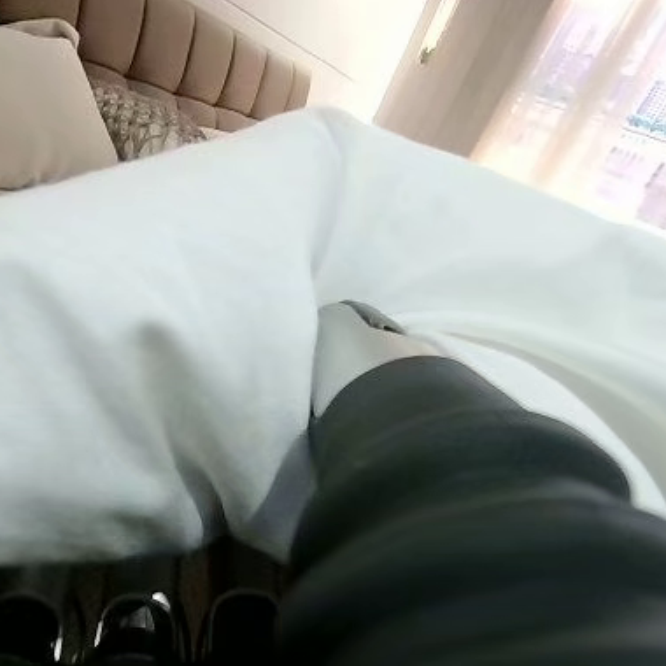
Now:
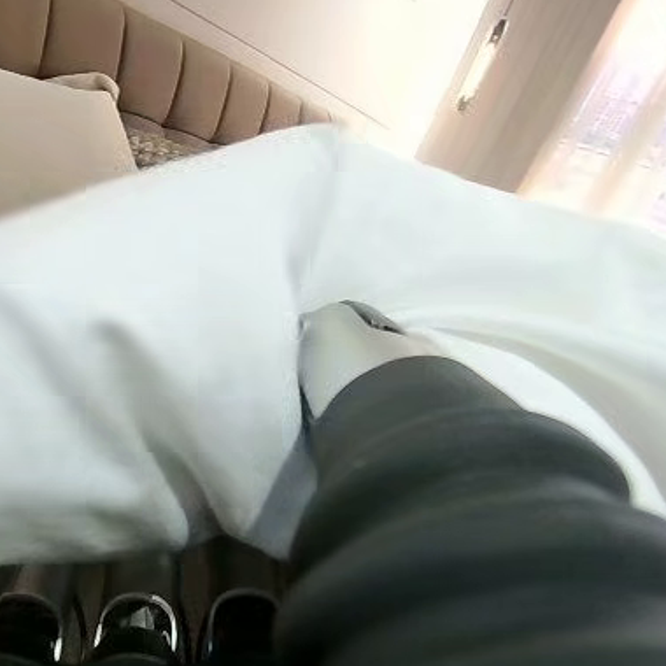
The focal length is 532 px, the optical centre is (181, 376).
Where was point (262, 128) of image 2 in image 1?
[226, 81]
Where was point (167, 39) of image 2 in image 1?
out of view
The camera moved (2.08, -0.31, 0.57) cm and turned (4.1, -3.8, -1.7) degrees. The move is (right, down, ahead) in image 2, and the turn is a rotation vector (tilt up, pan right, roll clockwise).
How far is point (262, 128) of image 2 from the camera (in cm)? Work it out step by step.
In image 1: (226, 81)
Lens distortion: small
With the camera's turn undone = (226, 81) rotated by (-4.1, 3.8, 1.7) degrees = (268, 129)
Parallax in x = 268 − 262 = 6 px, too small to triangulate
Estimated depth ≈ 156.6 cm
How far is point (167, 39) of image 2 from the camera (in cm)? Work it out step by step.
In image 1: out of view, so can't triangulate
Estimated depth ≈ 121.4 cm
